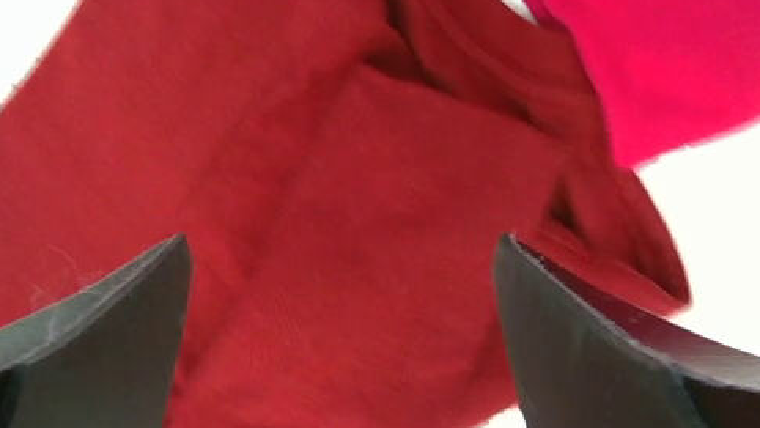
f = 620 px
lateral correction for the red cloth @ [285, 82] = Left.
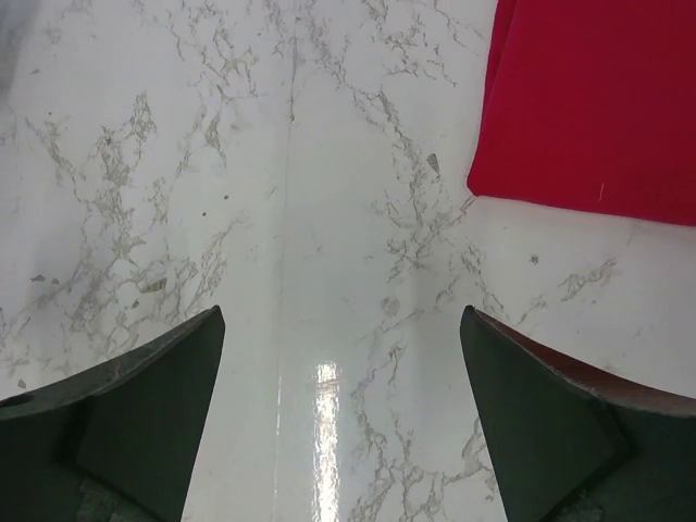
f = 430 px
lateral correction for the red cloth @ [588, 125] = Right.
